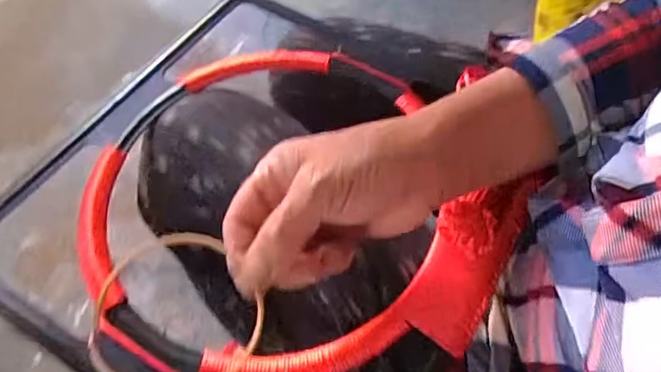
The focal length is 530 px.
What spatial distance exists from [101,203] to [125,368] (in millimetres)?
122

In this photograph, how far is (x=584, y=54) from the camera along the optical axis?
0.999 ft

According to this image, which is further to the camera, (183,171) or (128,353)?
(183,171)

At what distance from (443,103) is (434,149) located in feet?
0.101

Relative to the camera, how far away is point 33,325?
0.352 m

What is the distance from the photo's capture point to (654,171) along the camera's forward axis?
253mm

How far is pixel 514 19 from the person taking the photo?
0.995 meters

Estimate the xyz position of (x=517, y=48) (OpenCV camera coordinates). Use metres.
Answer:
(0.119, -0.088, 0.321)

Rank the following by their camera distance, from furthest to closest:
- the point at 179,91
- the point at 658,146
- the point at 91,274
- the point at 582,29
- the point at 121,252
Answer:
the point at 121,252
the point at 179,91
the point at 91,274
the point at 582,29
the point at 658,146

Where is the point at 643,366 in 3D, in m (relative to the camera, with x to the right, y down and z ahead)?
(0.132, 0.076, 0.213)

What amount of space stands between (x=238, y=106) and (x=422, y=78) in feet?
0.519

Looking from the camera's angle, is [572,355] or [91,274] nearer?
[572,355]

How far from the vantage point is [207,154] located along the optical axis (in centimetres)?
40.6

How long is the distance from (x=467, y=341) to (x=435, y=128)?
140mm

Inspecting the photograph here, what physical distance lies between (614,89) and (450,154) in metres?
0.118

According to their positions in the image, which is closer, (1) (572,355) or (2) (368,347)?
(1) (572,355)

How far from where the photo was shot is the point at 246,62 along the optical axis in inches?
17.71

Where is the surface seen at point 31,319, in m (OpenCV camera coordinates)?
(-0.185, 0.083, 0.354)

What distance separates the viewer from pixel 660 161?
252mm

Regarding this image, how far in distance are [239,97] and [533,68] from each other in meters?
0.248

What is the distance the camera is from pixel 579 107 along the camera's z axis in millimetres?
308

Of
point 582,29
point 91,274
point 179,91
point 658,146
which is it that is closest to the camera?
point 658,146

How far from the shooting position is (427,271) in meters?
0.350
